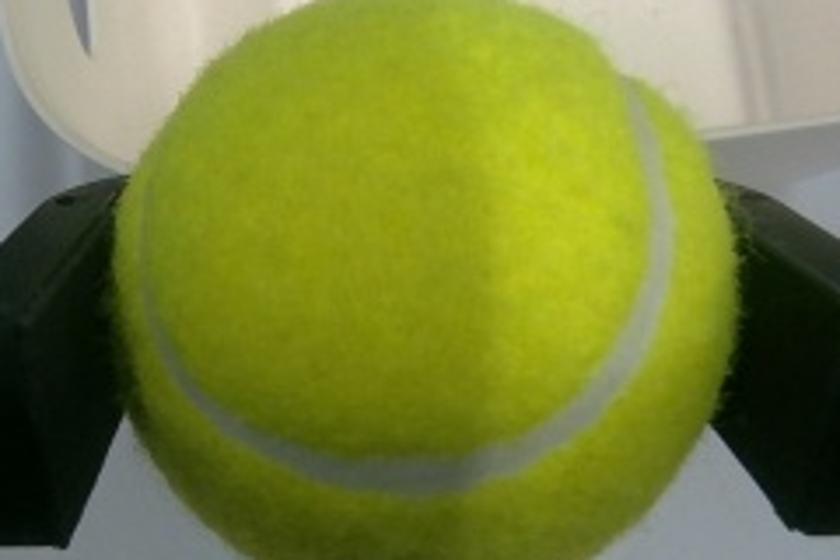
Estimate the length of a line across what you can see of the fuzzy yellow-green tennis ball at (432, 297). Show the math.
Actual size ~ 6.3 cm
Endpoints: (120, 297), (733, 297)
Size in the image = 733 - 120 = 613 px
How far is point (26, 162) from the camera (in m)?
0.28
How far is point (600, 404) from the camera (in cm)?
6.9
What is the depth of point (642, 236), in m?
0.07
